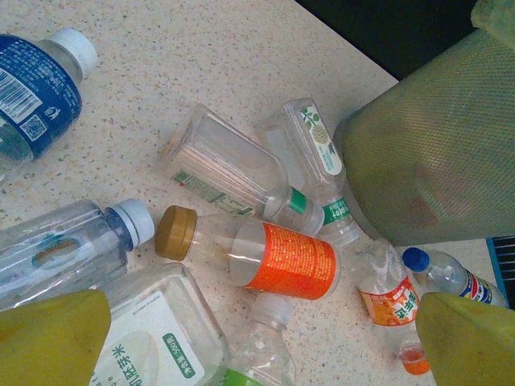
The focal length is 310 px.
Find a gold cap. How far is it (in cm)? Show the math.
Pixel: (175, 228)
Endpoints: (168, 257), (181, 207)
Span in the image = √((181 - 168)² + (257 - 207)²) = 52 px
Real span ≈ 3.9 cm
Distance = focal length · real span / span in the image = 310 · 3.9 / 52 = 23.2 cm
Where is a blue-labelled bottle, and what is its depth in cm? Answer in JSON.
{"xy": [70, 249], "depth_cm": 17.4}
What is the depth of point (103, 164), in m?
0.245
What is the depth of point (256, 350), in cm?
22.4
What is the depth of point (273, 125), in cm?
34.3
